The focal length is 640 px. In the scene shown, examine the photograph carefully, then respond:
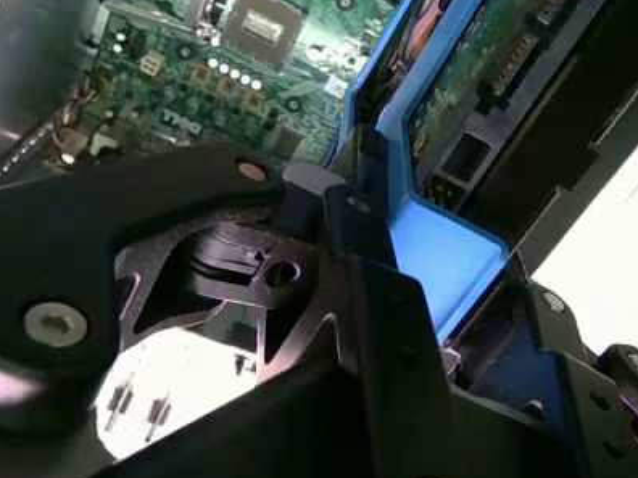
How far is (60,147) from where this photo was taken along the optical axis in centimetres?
42.6

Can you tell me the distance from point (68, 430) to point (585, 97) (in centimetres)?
10.3

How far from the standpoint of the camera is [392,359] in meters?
0.081

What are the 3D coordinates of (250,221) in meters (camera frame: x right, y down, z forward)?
(-0.012, -0.003, 0.111)

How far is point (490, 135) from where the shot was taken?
0.127 meters

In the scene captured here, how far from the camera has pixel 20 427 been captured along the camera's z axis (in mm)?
68

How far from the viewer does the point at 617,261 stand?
497 millimetres

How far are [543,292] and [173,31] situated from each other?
0.337 meters

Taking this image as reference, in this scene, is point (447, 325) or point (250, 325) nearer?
point (447, 325)

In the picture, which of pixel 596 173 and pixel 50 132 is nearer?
pixel 596 173

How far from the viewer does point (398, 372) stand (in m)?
0.079

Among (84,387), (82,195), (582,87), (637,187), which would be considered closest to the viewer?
(84,387)

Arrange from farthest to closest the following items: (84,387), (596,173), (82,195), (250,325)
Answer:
(250,325)
(596,173)
(82,195)
(84,387)

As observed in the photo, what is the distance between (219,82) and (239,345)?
17.7 cm

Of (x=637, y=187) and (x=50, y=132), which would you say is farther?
(x=637, y=187)

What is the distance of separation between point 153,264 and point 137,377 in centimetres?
51.8

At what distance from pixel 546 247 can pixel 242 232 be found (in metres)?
0.213

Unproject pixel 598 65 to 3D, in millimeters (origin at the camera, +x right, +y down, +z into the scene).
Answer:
(53, -33, 115)

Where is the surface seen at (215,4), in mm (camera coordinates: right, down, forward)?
(-62, -141, 389)

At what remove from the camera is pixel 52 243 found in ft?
0.258

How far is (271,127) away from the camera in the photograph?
0.427 metres

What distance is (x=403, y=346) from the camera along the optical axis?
8.4 centimetres
